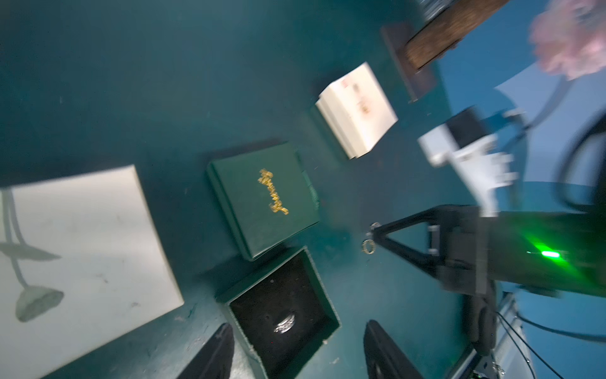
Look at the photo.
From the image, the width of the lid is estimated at eighty-six millimetres.
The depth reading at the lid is one hundred eighty-two millimetres.
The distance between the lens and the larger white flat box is one hundred nine millimetres.
